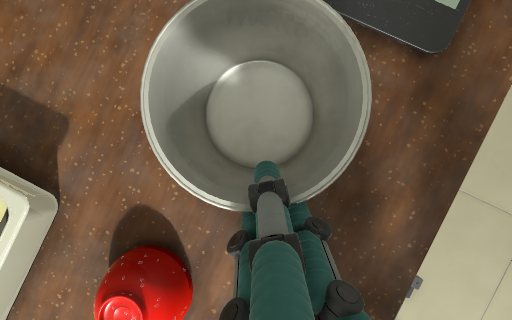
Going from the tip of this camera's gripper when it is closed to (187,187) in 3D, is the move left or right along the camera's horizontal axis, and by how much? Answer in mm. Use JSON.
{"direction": "left", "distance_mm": 50}

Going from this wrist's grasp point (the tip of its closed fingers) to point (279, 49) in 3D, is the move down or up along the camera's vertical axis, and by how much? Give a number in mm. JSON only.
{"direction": "up", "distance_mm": 107}

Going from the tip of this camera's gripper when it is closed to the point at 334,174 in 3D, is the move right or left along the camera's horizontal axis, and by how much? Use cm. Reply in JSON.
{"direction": "right", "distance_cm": 3.5}

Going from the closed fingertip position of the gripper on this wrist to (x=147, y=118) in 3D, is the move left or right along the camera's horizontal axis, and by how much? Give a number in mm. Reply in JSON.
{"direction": "left", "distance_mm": 73}

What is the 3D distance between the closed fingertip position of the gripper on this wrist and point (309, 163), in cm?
4.0

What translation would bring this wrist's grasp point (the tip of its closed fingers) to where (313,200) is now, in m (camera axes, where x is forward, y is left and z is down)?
(0.169, -0.059, 0.024)

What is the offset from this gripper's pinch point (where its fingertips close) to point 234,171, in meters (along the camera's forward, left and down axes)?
(0.044, 0.026, -0.015)

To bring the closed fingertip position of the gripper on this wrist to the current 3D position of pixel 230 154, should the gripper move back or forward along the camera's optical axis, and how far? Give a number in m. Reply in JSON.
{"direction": "forward", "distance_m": 0.066}

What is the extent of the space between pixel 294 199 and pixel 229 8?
0.397ft

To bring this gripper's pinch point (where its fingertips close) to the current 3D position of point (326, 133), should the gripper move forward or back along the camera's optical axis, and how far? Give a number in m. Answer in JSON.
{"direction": "forward", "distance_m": 0.026}

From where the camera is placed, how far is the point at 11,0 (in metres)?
0.371

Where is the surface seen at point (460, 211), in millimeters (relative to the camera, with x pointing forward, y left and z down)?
(1020, -726, 183)

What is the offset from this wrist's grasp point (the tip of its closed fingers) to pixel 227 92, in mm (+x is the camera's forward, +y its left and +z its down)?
(65, 33, -80)

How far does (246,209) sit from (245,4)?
0.122 metres

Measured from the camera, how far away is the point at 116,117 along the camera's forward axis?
360 millimetres

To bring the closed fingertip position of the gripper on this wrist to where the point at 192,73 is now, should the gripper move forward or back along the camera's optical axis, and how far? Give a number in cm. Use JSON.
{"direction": "forward", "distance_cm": 3.0}

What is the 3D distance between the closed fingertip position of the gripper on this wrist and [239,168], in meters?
0.063

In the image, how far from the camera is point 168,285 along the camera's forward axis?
1.013 ft

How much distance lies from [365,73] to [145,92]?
0.127m

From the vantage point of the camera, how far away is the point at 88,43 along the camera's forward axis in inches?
14.32
